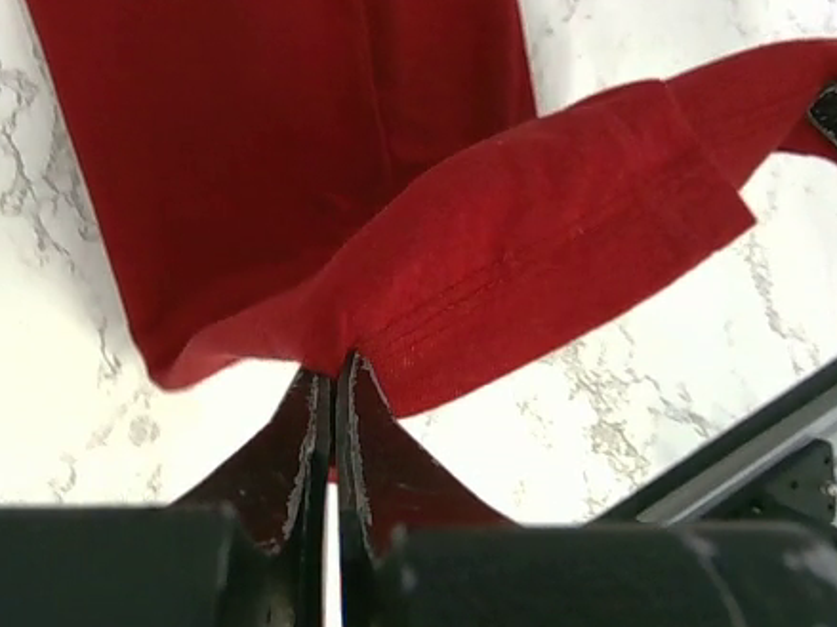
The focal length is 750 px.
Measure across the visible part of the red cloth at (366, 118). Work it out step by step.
Actual span ≈ 25.1 cm
Opposite edges: (65, 118), (803, 118)
Apparent span = 803 − 65 = 738 px
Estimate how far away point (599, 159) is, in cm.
17.8
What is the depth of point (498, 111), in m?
0.358
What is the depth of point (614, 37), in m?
0.404
